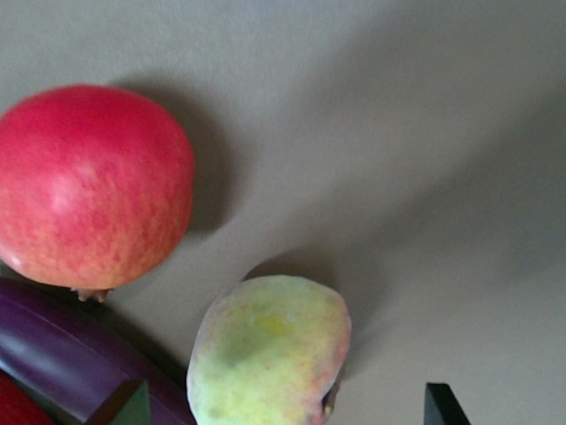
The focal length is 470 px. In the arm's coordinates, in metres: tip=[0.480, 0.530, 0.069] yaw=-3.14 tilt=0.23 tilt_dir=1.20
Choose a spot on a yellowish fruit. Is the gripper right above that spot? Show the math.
Yellowish fruit: pixel (270, 367)
Where the gripper would land: (297, 362)
Gap right in the picture ≈ -0.011 m
Gap up in the picture ≈ -0.002 m
Picture right, in the arm's axes = (cos(yaw), sin(yaw)) = (cos(-3.14), sin(-3.14)) = (-1.000, -0.002)
Picture up, in the arm's axes = (-sin(yaw), cos(yaw)) = (0.002, -1.000)
Move = gap right × picture right + gap up × picture up = -0.011 × (-1.000, -0.002) + (-0.002) × (0.002, -1.000) = (0.011, 0.002) m
New position = tip + move = (0.480, 0.530) + (0.011, 0.002) = (0.491, 0.532) m
Length of the move = √(0.011² + 0.002²) = 0.011 m
Lined up (within 0.02 m)? 0.011 < 0.02, so yes
